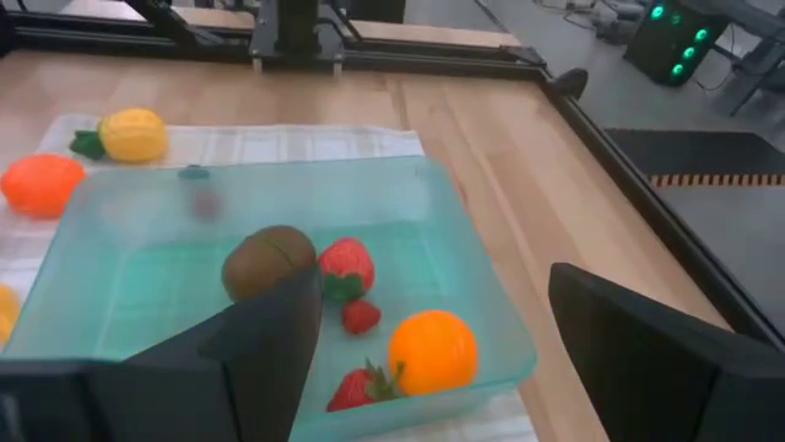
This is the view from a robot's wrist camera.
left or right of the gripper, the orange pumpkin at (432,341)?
right
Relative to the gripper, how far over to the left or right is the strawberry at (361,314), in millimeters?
left by 31 millimeters
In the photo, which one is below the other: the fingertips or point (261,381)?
point (261,381)
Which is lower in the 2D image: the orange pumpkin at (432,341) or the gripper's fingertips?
the orange pumpkin at (432,341)
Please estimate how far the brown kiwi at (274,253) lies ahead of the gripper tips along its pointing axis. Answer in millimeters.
144 millimeters
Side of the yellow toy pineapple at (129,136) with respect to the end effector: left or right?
left
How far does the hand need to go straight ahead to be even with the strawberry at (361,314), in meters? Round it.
0.14 meters
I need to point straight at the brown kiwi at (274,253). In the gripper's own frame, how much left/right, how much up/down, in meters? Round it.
left by 0.09 meters / down by 0.06 meters
